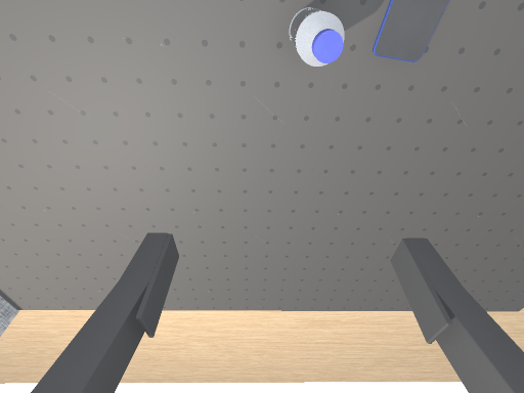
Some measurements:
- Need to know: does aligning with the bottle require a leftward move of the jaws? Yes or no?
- no
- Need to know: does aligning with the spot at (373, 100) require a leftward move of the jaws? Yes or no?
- no
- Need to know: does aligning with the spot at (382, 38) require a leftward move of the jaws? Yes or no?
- no
